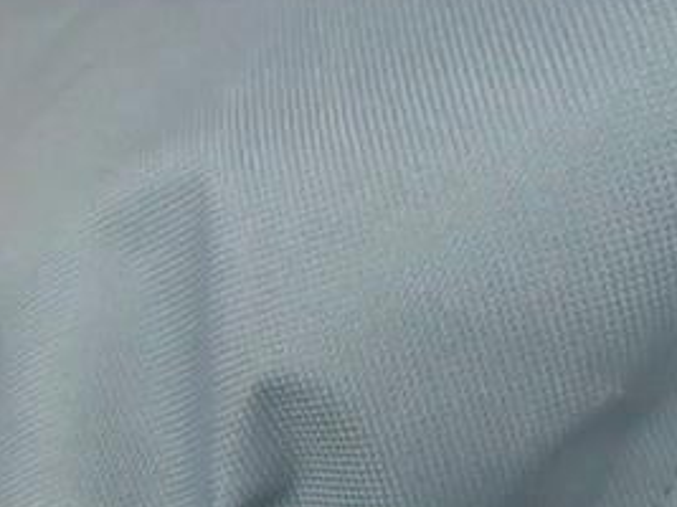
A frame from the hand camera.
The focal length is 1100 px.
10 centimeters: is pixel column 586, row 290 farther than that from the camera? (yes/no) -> Yes.
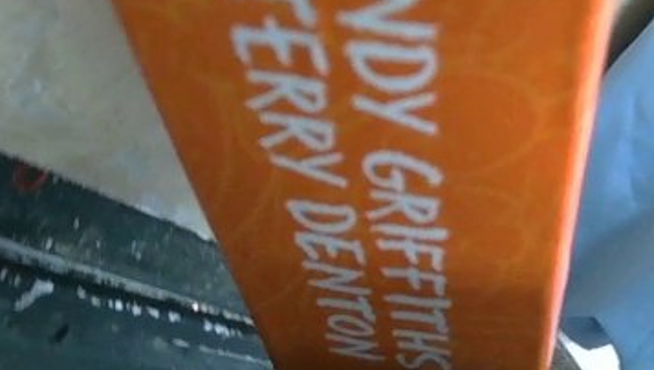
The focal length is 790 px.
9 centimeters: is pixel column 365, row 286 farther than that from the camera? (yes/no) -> No.
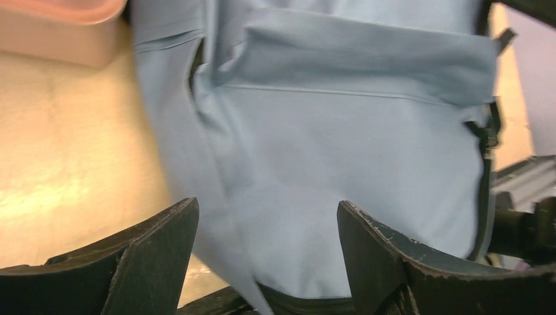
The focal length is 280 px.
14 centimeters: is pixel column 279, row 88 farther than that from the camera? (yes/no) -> Yes.
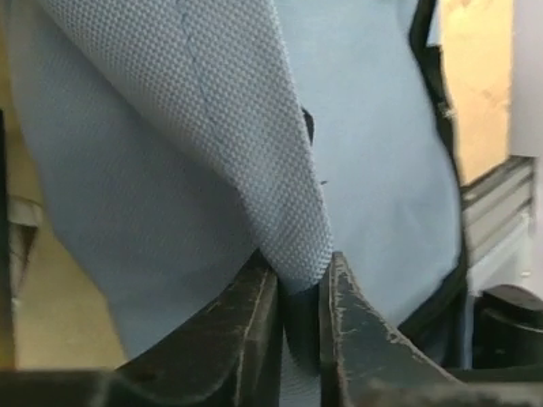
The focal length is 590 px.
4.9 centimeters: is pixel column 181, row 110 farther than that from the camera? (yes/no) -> Yes.
